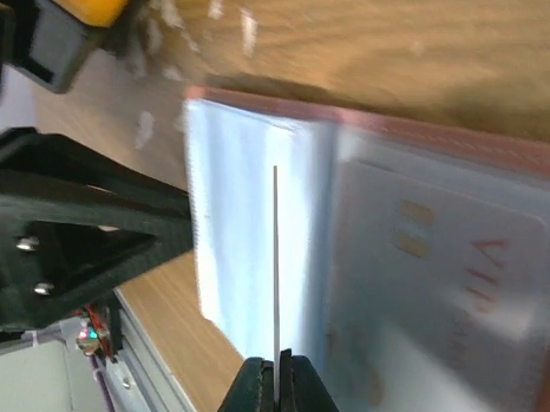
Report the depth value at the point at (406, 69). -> 10 cm
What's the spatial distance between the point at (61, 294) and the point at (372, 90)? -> 15 cm
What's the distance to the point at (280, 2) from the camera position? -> 14 cm
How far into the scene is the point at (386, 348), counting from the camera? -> 11 cm
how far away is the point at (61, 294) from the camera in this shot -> 19 cm
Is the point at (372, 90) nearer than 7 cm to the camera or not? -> No
